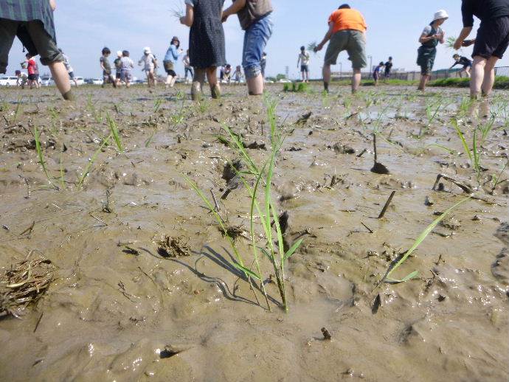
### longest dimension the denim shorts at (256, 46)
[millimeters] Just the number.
669

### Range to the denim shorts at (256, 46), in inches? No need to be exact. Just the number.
187

